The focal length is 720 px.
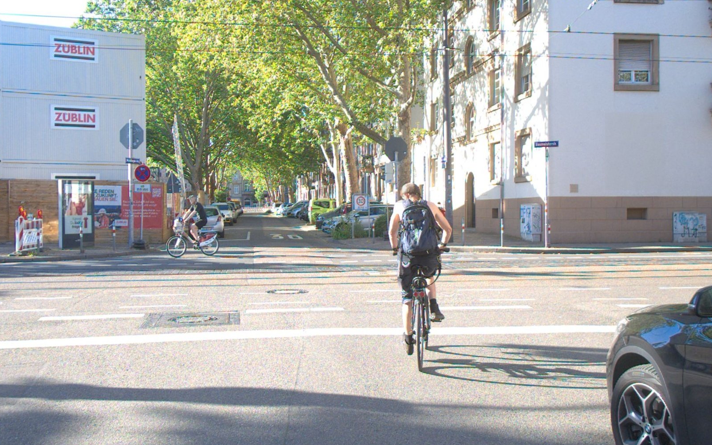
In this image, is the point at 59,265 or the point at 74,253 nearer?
the point at 59,265

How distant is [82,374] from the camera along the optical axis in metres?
6.93

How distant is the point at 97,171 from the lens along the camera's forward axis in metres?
31.3

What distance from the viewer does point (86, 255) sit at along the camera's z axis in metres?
23.1

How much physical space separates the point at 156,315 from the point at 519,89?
2233cm

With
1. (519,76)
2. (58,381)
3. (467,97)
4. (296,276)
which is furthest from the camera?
(467,97)

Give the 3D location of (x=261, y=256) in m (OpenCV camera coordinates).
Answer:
(-3.07, 1.04, 23.34)

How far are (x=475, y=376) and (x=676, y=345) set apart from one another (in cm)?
302

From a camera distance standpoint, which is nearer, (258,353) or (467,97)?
(258,353)

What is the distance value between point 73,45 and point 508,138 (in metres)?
19.2

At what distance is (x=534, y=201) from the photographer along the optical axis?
28.0 m

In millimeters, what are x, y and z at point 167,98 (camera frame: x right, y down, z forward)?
(-18027, -11343, 68051)

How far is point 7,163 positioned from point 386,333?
84.5ft

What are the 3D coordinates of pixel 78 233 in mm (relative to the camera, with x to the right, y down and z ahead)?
(-10081, 378, 25821)

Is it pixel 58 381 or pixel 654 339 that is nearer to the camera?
pixel 654 339

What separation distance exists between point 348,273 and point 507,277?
3706 mm

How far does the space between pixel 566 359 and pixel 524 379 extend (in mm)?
987

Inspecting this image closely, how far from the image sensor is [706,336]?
11.9 feet

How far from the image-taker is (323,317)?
10.1m

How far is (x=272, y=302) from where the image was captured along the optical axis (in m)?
11.8

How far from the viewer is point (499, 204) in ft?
104

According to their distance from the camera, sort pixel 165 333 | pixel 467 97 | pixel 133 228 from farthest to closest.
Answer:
pixel 467 97
pixel 133 228
pixel 165 333

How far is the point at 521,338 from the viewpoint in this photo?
8.76m
